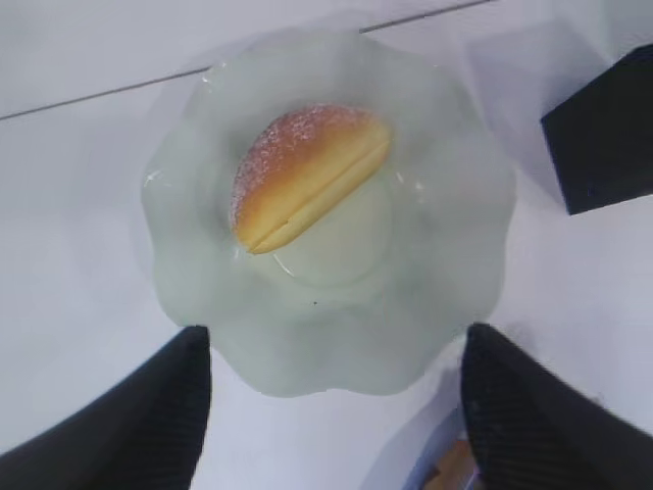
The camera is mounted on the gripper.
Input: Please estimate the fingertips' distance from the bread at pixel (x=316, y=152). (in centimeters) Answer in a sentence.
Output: The gap from the gripper tips to the bread at pixel (x=316, y=152) is around 19 centimeters.
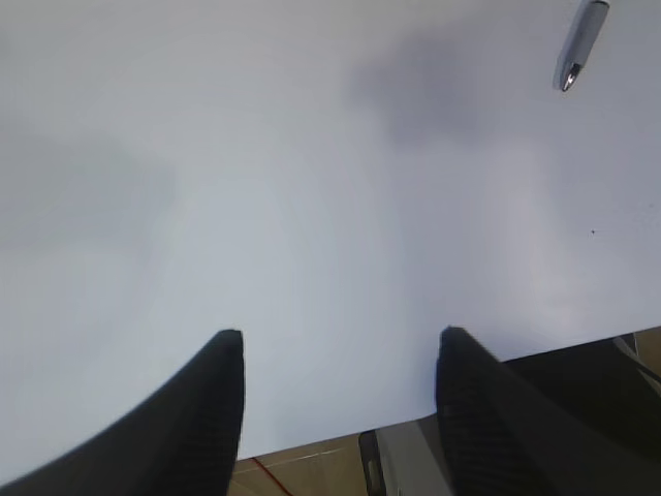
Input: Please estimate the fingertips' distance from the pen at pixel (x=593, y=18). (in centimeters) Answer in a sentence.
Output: The gap from the gripper tips to the pen at pixel (x=593, y=18) is around 29 centimeters.
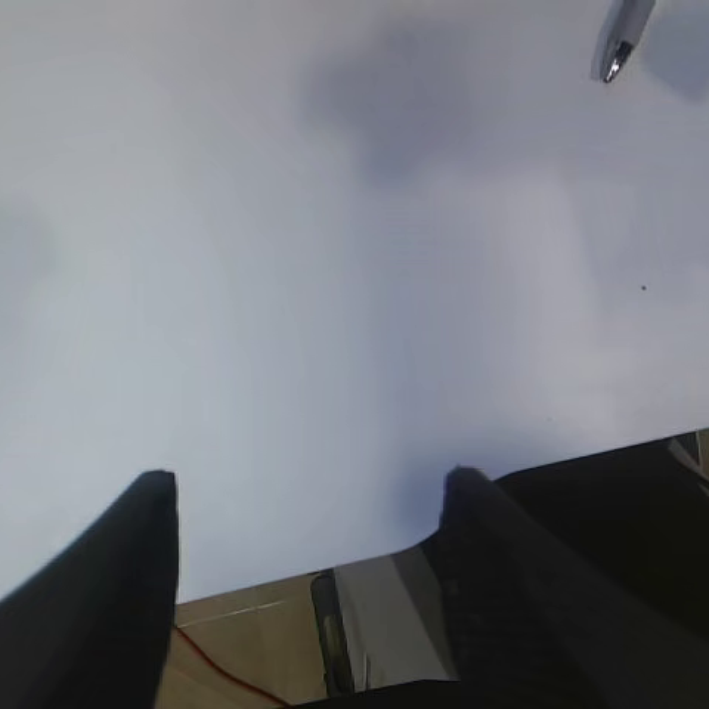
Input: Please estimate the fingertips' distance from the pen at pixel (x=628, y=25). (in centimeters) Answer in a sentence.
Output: The gap from the gripper tips to the pen at pixel (x=628, y=25) is around 28 centimeters.
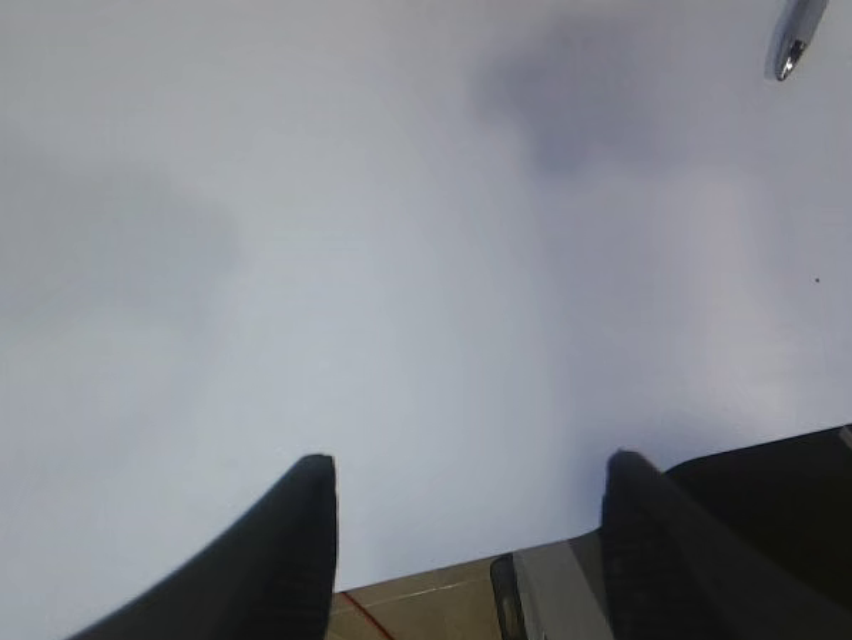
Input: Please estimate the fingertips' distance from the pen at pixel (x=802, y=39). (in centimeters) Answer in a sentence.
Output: The gap from the gripper tips to the pen at pixel (x=802, y=39) is around 28 centimeters.
